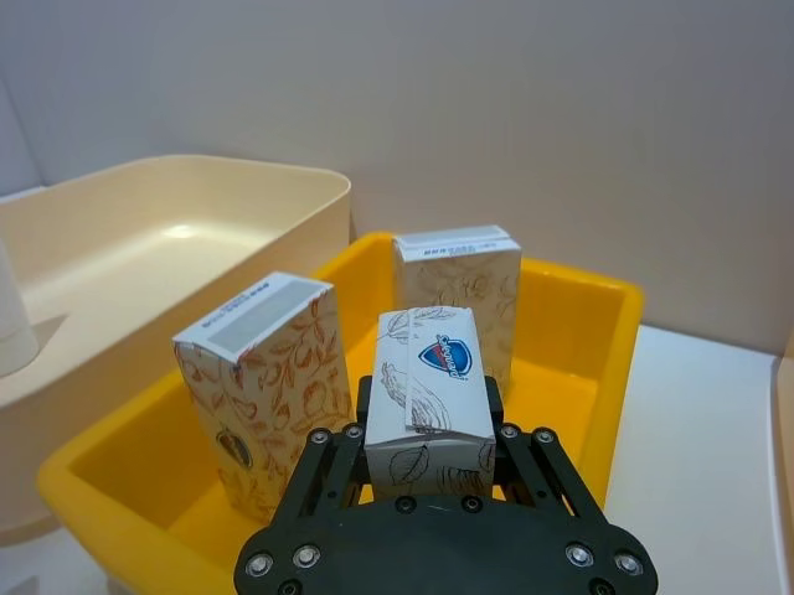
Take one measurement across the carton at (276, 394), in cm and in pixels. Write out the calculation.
Actual size ~ 6.6 cm
Edges: (201, 422), (346, 370)
Apparent size = sqrt((346 - 201)**2 + (422 - 370)**2) = 154 px
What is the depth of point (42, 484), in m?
0.16
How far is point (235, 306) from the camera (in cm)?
19.9
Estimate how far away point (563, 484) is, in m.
0.13
